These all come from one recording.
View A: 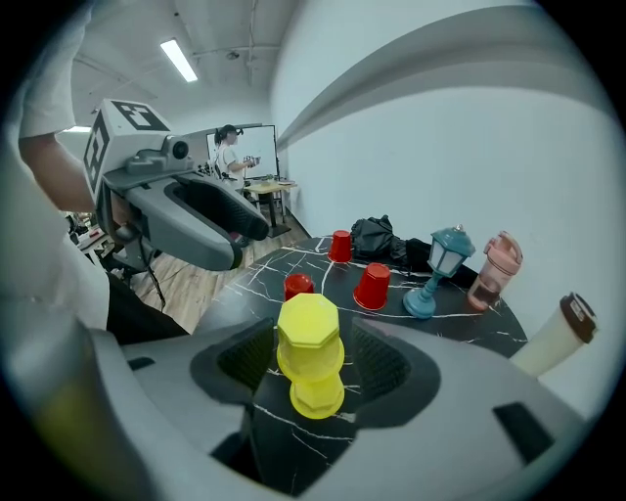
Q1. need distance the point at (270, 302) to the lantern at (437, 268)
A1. 0.330 m

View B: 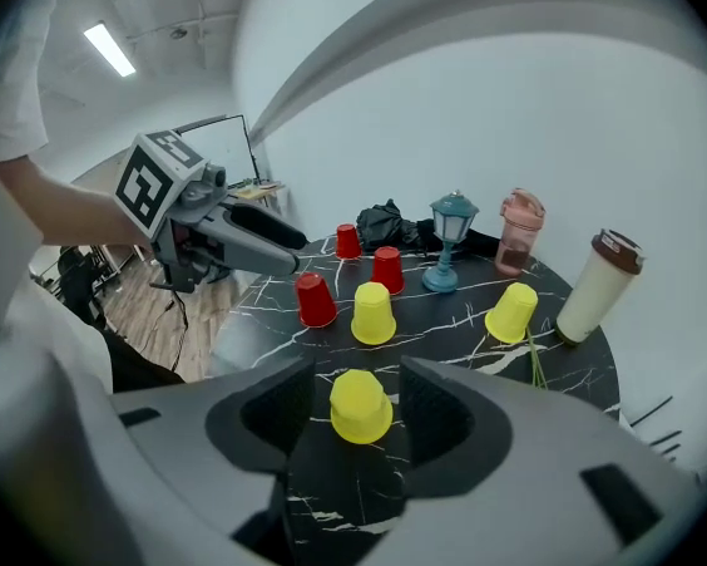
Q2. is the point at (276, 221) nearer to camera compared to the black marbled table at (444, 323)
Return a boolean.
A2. true

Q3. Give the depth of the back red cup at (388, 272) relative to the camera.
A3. 0.351 m

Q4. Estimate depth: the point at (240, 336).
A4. 0.321 m

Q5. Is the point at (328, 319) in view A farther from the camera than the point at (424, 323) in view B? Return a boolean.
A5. false

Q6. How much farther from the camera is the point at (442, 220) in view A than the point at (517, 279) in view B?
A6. 0.078 m

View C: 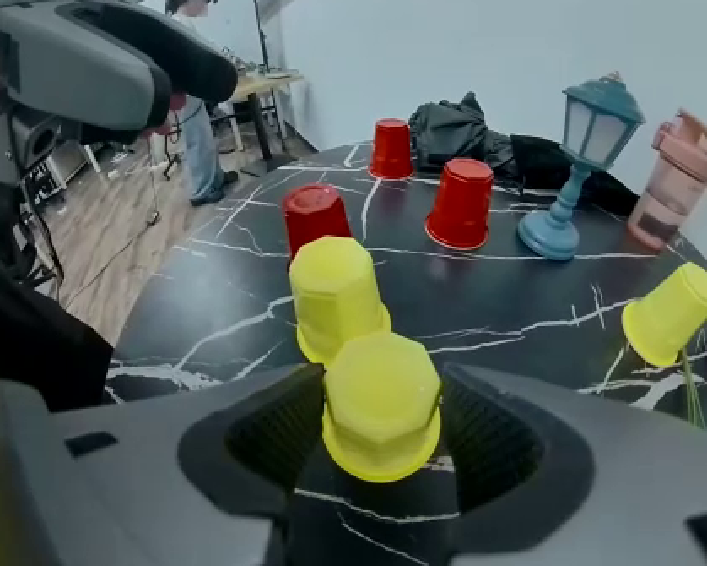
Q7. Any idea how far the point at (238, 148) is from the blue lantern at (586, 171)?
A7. 3.059 m

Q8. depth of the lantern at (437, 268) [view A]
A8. 0.205 m

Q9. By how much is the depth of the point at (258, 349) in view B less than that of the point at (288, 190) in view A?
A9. 2.466 m

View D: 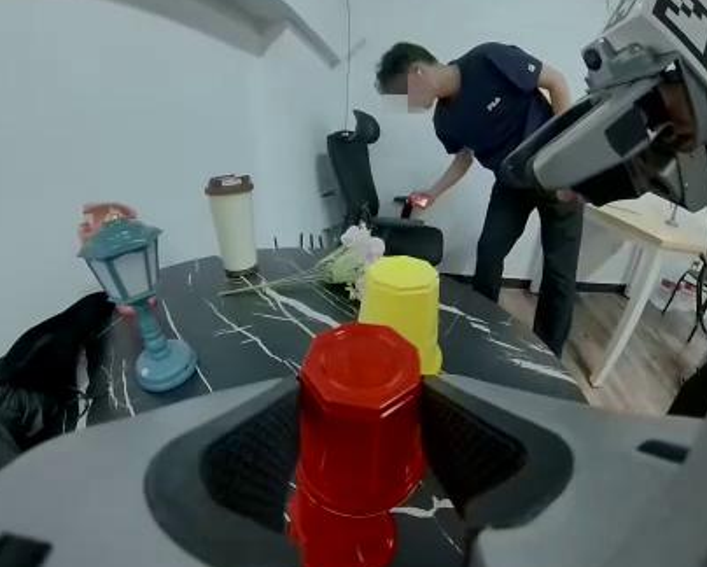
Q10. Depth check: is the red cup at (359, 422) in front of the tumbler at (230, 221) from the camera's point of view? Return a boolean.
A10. true

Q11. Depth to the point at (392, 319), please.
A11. 0.161 m

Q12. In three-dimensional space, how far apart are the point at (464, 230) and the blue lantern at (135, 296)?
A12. 1.783 m

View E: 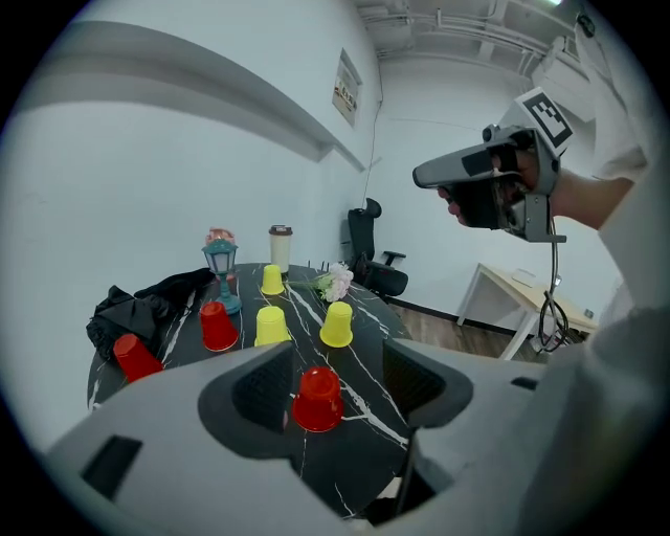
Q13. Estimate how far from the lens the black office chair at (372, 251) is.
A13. 1.669 m

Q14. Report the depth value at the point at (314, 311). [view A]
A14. 0.099 m

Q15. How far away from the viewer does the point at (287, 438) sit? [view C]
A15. 0.097 m

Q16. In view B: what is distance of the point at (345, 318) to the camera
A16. 0.338 m

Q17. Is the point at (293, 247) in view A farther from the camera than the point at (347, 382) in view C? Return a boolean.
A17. true

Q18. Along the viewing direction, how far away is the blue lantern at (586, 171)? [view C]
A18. 0.167 m

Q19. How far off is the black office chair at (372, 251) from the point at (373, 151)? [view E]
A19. 1.108 m

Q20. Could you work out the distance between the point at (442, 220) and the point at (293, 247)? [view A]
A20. 0.562 m

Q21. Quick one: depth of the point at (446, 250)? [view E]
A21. 1.438 m

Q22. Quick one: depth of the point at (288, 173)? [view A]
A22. 2.666 m

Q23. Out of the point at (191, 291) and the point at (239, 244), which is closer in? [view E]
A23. the point at (191, 291)

